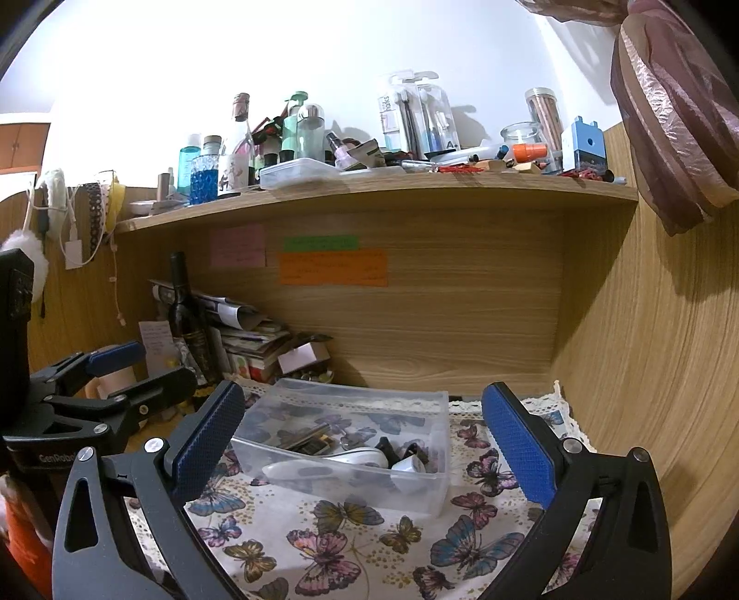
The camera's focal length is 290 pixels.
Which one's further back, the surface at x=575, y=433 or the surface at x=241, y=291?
surface at x=241, y=291
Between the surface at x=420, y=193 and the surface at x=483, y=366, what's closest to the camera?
surface at x=420, y=193
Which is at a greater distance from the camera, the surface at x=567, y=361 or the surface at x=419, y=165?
surface at x=567, y=361
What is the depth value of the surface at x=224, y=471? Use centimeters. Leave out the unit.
30.6
